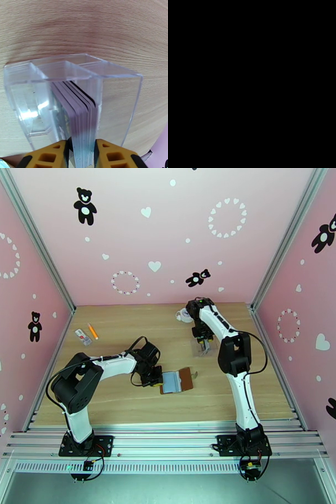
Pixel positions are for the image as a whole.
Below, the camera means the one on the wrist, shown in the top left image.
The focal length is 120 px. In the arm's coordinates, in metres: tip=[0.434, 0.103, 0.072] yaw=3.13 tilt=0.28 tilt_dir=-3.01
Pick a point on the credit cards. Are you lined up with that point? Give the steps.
Credit cards: pixel (78, 110)
Spot straight below the gripper: (82, 144)
Gap right in the picture ~ -0.003 m
Gap up in the picture ~ 0.042 m
Picture right, in the arm's axes = (cos(yaw), sin(yaw)) = (cos(3.13), sin(3.13)) = (-1.000, 0.012)
Picture up, in the arm's axes = (-sin(yaw), cos(yaw)) = (-0.012, -1.000)
Move = gap right * picture right + gap up * picture up = -0.003 * (-1.000, 0.012) + 0.042 * (-0.012, -1.000) = (0.002, -0.042) m
New position = tip + move = (0.434, 0.103) + (0.002, -0.042) = (0.436, 0.061) m
Length of the move = sqrt(0.002**2 + (-0.042)**2) = 0.042 m
Lined up (within 0.02 m)? 0.042 >= 0.02, so no
